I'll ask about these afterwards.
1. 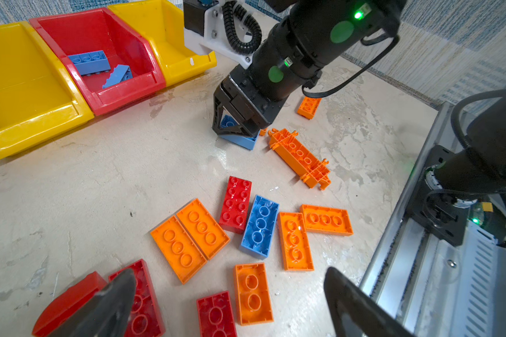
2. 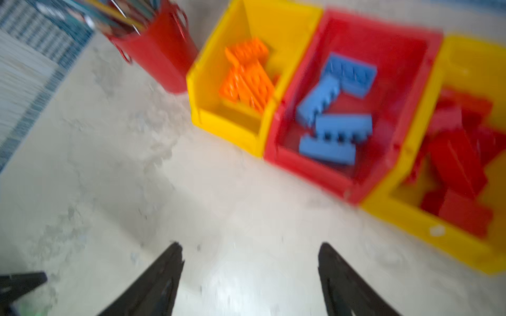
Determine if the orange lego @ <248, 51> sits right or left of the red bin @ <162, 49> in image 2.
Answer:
right
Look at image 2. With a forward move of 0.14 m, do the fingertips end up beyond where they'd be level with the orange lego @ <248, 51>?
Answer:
no
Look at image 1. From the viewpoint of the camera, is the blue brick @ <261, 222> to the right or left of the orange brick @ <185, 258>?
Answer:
right
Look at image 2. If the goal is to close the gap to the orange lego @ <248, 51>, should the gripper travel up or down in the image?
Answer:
up
